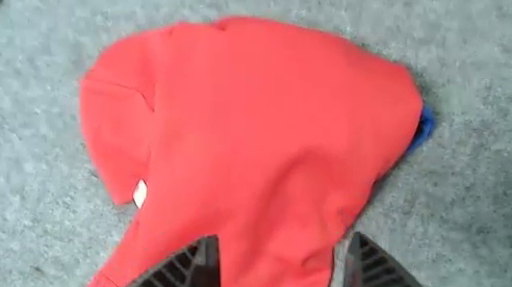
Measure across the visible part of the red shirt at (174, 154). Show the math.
True size ≈ 20.2 cm
Edges: (79, 106), (341, 238)
Size in the image = √((341 − 79)² + (238 − 106)²) = 293 px
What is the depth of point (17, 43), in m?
0.390
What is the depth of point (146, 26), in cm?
36.4
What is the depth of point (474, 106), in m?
0.298
